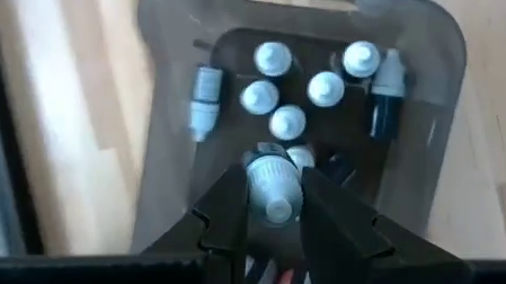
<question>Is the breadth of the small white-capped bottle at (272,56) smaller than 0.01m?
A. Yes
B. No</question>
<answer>B. No</answer>
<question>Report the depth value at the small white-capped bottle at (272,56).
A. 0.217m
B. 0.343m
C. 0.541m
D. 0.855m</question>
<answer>A. 0.217m</answer>
